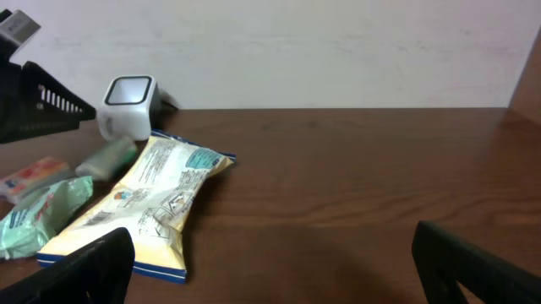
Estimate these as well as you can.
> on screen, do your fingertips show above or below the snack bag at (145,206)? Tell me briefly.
The fingertips appear below the snack bag at (145,206) in the photo.
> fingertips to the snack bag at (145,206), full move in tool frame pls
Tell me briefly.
Go 5.1 inches left, 4.0 inches down and 6.4 inches forward.
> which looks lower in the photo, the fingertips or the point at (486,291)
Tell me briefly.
In the photo, the point at (486,291) appears lower than the fingertips.
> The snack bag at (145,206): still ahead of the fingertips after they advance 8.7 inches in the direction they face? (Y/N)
N
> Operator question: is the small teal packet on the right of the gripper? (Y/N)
N
